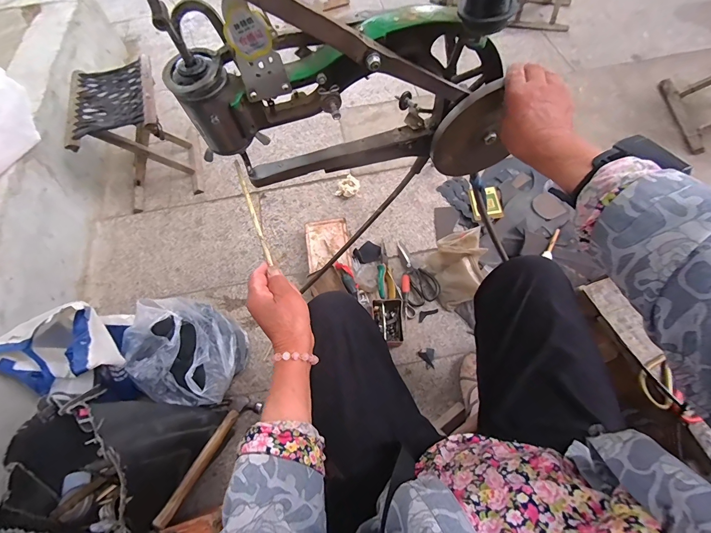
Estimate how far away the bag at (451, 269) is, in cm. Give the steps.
Opposite edges: (453, 232), (453, 310)
True span across the view ≈ 19.9 cm
Span in pixels = 310 - 232 = 78 px
Focal length ≈ 320 px
Depth = focal length · true span / span in pixels = 320 · 19.9 / 78 = 81.6 cm
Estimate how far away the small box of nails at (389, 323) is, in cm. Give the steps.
Opposite edges: (387, 299), (390, 348)
True span across the view ≈ 12.7 cm
Span in pixels = √((390 - 387)² + (348 - 299)²) = 49 px
Depth = focal length · true span / span in pixels = 320 · 12.7 / 49 = 82.9 cm
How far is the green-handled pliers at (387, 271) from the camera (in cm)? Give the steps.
Opposite edges: (383, 242), (386, 299)
True span across the view ≈ 15.8 cm
Span in pixels = √((386 - 383)² + (299 - 242)²) = 57 px
Depth = focal length · true span / span in pixels = 320 · 15.8 / 57 = 88.7 cm
